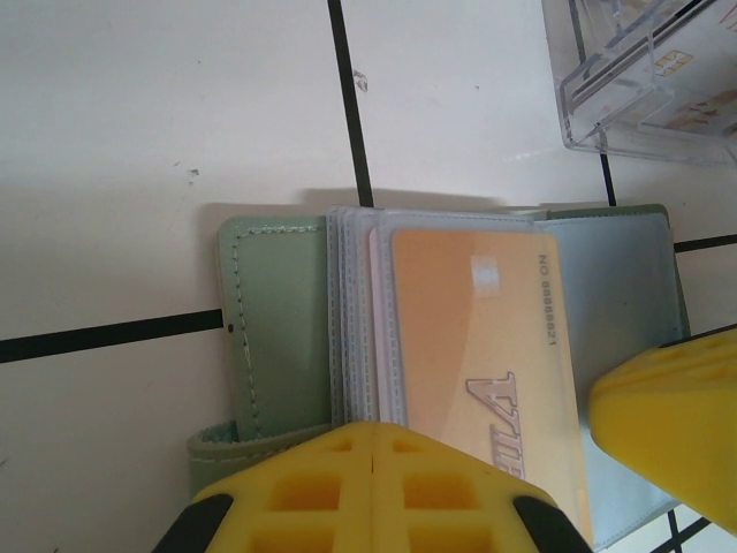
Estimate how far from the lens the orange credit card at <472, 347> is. By my estimate, the orange credit card at <472, 347> is 110 millimeters from the camera.
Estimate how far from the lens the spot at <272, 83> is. By my estimate, the spot at <272, 83> is 108 millimeters from the camera.
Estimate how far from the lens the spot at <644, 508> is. By my estimate, the spot at <644, 508> is 147 millimeters from the camera.
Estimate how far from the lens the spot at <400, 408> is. By my estimate, the spot at <400, 408> is 97 millimeters from the camera.
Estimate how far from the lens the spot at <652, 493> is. By my estimate, the spot at <652, 493> is 149 millimeters from the camera.
